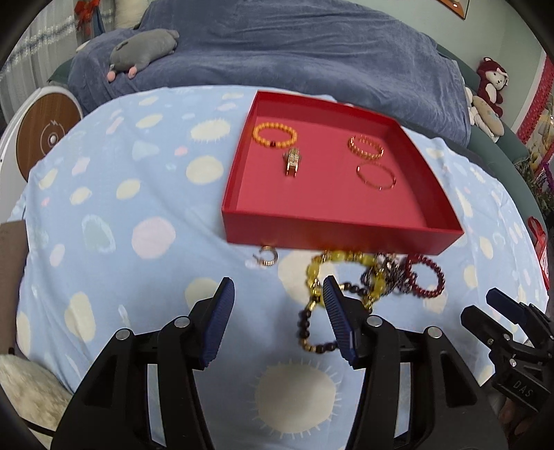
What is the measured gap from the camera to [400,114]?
78.2 cm

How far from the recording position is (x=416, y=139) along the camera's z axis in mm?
380

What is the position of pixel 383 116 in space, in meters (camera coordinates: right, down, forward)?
(0.179, -0.184, 0.295)

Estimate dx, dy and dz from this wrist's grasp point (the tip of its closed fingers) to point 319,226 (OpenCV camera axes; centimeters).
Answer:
(3.1, -3.4, 2.6)

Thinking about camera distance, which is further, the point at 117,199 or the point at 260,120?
the point at 260,120

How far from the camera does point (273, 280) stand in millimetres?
169

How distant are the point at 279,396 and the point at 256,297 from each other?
0.264 feet

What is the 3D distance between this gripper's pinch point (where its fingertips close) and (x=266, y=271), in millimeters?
43

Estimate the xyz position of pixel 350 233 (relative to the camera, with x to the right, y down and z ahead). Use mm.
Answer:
(58, 7, 164)

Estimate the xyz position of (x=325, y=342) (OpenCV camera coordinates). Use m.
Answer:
(0.037, 0.090, 0.143)

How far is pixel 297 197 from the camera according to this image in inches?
8.78

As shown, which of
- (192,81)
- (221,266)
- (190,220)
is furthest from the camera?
(192,81)

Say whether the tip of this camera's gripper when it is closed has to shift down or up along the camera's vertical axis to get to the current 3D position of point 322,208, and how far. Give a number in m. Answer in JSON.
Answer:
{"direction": "up", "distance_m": 0.052}

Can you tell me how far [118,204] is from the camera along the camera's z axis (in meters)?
0.190

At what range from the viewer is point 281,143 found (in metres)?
0.269

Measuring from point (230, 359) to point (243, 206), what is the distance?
0.140m

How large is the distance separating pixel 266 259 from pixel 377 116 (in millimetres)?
302

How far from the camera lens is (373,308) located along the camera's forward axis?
163mm

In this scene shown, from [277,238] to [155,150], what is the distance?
0.217m

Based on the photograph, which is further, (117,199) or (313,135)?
(313,135)

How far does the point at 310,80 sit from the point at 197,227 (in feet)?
2.675

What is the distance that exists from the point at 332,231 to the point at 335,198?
0.080 metres

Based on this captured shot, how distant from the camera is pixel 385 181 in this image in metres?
0.262

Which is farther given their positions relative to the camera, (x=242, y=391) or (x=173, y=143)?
(x=173, y=143)

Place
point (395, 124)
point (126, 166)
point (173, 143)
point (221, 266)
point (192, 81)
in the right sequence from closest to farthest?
point (221, 266), point (126, 166), point (173, 143), point (395, 124), point (192, 81)

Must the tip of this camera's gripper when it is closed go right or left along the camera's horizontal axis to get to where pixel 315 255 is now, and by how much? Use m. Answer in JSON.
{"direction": "right", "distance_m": 0.034}

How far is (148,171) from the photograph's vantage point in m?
0.222
